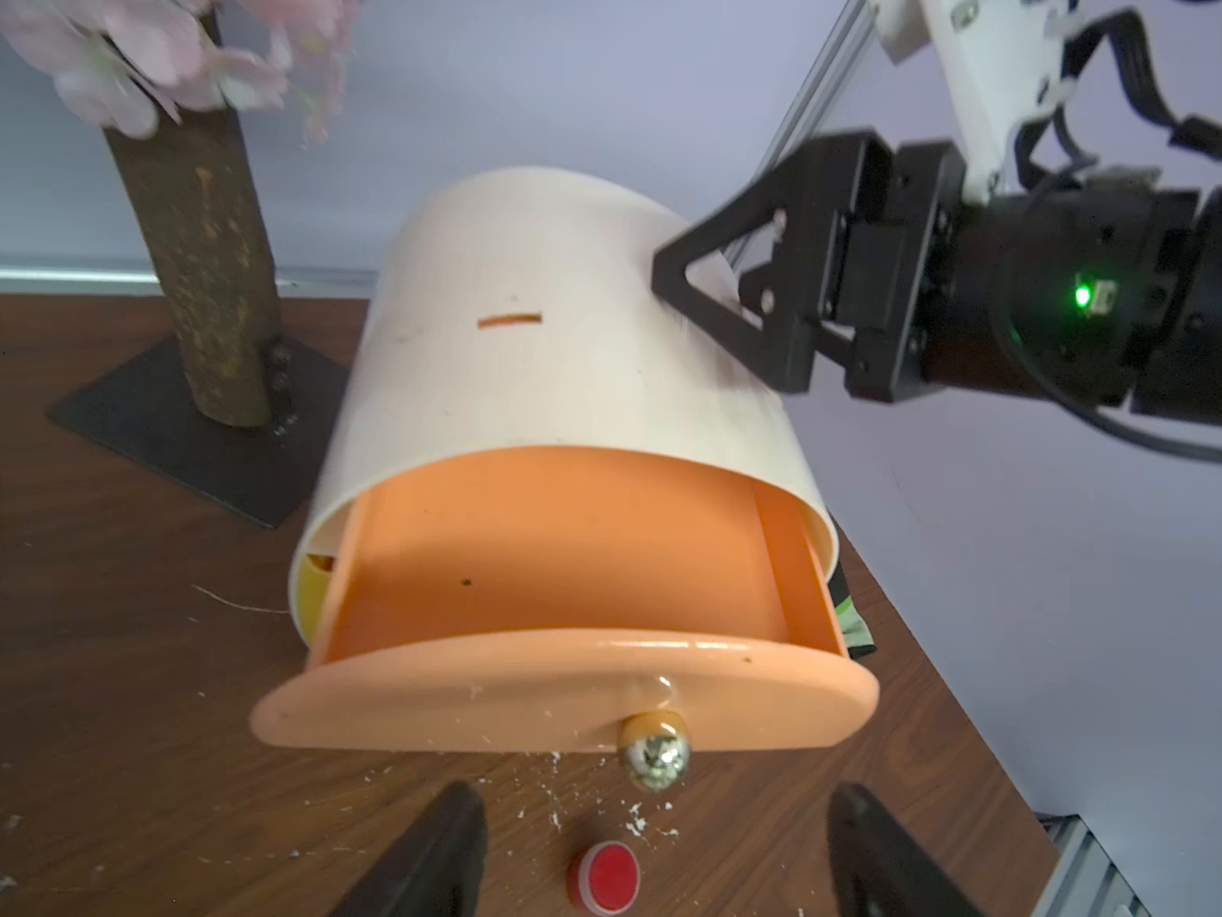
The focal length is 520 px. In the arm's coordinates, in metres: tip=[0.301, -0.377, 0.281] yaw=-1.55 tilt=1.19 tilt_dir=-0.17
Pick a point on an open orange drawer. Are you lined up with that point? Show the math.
Open orange drawer: pixel (564, 554)
Spot straight below the gripper: (435, 894)
Error right in the picture: about 0.000 m
Error up in the picture: about 0.093 m
Picture right, in the arm's axes = (cos(yaw), sin(yaw)) = (cos(-1.55), sin(-1.55)) = (0.021, -1.000)
Picture up, in the arm's axes = (-sin(yaw), cos(yaw)) = (1.000, 0.021)
Move = error right * picture right + error up * picture up = 0.000 * (0.021, -1.000) + 0.093 * (1.000, 0.021) = (0.093, 0.002) m
New position = tip + move = (0.301, -0.377) + (0.093, 0.002) = (0.394, -0.375) m
Distance to move = sqrt(0.093^2 + 0.002^2) = 0.093 m
Lined up (within 0.02 m)? 0.093 >= 0.02, so no
